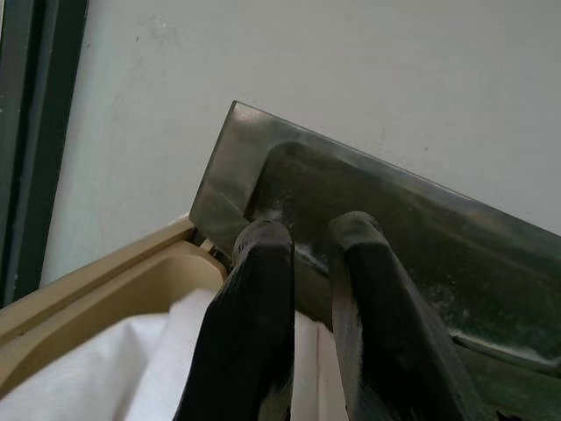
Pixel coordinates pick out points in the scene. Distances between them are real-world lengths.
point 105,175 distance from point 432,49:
486 mm
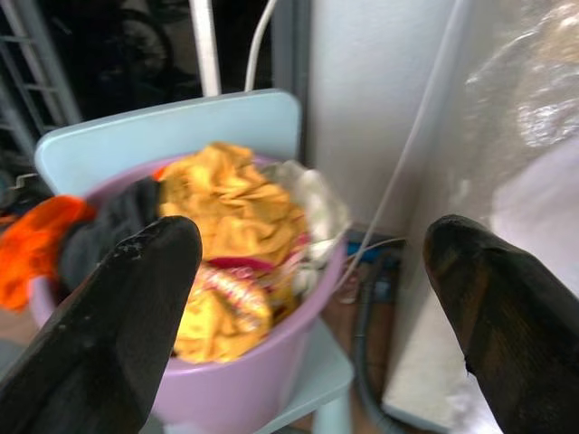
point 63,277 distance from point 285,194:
223 mm
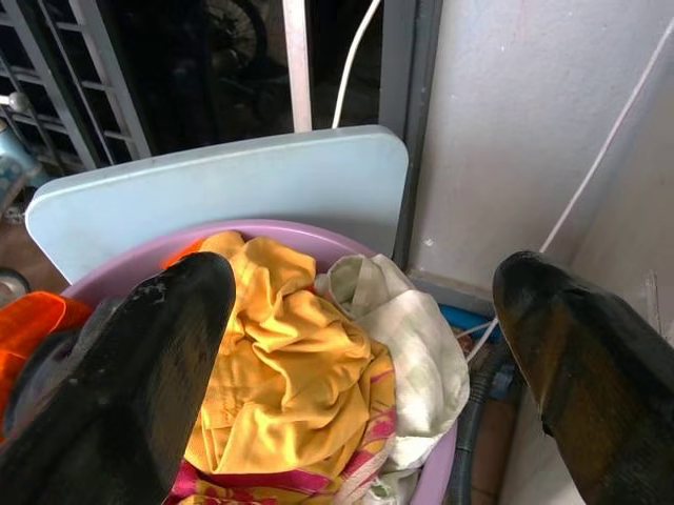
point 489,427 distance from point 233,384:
749 mm
